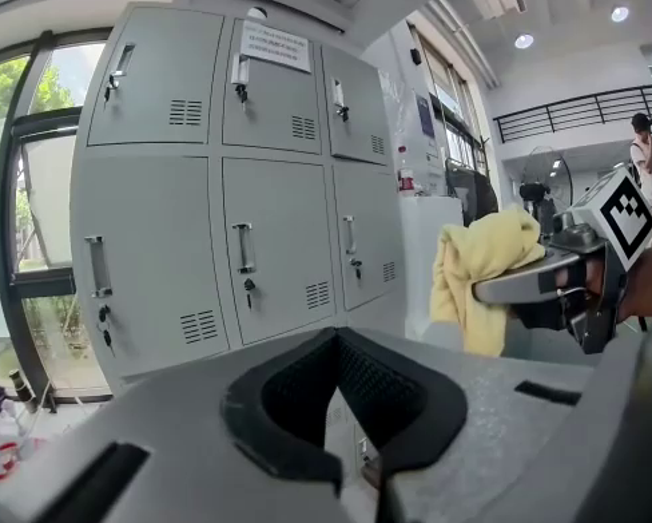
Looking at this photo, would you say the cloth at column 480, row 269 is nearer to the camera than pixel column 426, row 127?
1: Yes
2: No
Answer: 1: Yes
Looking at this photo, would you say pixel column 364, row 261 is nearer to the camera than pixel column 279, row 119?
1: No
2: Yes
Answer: 1: No
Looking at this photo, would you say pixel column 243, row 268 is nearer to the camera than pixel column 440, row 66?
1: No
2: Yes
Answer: 2: Yes
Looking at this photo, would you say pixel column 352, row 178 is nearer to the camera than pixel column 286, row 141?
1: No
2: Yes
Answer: 1: No
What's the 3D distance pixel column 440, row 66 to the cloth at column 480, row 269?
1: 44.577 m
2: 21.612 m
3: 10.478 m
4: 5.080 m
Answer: 4: 5.080 m
